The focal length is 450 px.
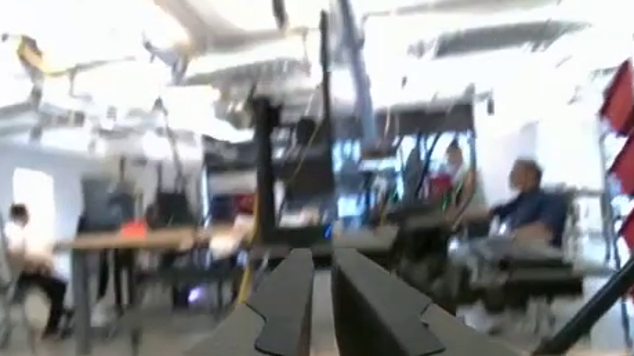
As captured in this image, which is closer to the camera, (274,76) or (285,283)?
(285,283)

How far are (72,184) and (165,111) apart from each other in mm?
1189

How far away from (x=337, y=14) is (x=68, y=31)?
97.90 inches

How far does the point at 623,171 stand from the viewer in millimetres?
2718

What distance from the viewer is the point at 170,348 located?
334.3 centimetres

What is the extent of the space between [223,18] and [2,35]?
1.94 m

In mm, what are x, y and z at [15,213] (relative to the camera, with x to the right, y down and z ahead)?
(-2785, 324, 3899)

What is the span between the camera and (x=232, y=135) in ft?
15.33

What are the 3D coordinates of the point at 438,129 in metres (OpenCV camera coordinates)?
(1.295, -0.523, 4.940)

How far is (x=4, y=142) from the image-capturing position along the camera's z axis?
4.02 metres

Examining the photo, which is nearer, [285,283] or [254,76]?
[285,283]

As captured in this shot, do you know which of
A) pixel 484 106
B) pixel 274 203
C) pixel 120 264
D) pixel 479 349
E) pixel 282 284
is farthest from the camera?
pixel 484 106

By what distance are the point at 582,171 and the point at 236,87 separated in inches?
136.52

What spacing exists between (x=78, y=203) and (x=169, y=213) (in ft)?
4.50

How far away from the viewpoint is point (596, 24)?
4694 millimetres

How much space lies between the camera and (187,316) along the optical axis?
3230mm

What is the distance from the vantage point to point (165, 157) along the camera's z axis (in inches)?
182.94

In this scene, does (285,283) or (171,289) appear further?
(171,289)

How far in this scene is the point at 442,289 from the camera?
0.53 m

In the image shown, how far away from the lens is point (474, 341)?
6.3 cm

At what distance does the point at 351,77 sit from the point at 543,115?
6.917 feet

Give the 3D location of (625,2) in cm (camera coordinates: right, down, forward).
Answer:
(300.5, -172.2, 464.0)

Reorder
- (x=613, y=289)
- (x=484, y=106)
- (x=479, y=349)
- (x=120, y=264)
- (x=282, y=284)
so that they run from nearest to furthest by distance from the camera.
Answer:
(x=479, y=349) → (x=282, y=284) → (x=613, y=289) → (x=120, y=264) → (x=484, y=106)
